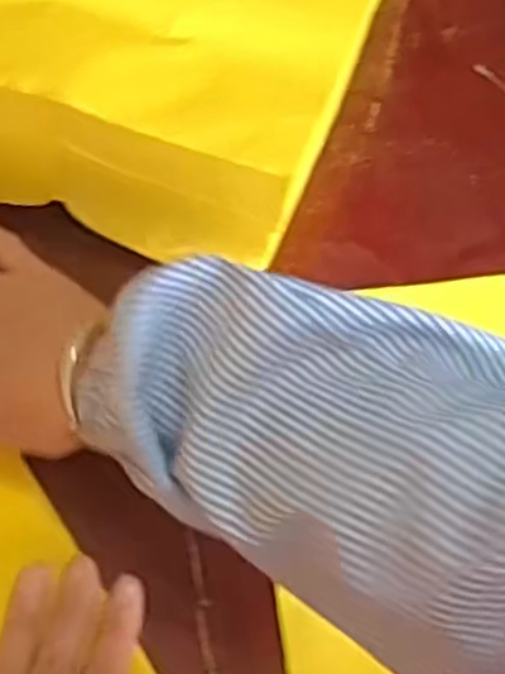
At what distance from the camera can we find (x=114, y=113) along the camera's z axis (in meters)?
0.447

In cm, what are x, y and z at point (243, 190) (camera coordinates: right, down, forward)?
(-0.5, -7.3, 44.0)

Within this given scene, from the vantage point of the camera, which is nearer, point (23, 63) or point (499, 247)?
point (23, 63)

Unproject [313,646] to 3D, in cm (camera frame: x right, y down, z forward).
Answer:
(2.8, 14.0, 43.8)

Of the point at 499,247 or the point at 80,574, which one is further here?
the point at 499,247

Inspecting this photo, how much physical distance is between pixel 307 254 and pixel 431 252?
2.96 inches

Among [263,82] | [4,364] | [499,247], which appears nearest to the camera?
[4,364]

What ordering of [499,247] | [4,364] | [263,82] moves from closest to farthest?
[4,364]
[263,82]
[499,247]

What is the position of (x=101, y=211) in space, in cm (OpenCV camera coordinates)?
(-8.6, -7.2, 51.0)

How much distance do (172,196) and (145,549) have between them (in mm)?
177

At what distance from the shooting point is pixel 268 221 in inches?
17.75

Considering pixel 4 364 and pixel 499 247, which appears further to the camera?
pixel 499 247

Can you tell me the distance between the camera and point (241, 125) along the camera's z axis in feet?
1.479

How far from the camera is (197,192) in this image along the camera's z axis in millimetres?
462

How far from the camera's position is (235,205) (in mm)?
455

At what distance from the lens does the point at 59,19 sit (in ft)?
1.535

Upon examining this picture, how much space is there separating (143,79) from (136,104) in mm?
17

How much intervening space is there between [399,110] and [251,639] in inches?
13.53

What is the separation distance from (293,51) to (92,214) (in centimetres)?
14.8

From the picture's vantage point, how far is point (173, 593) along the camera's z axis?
44.5 cm

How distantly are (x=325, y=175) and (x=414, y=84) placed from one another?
0.100m

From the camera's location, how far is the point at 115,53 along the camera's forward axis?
46.1 centimetres

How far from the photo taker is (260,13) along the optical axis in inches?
18.61
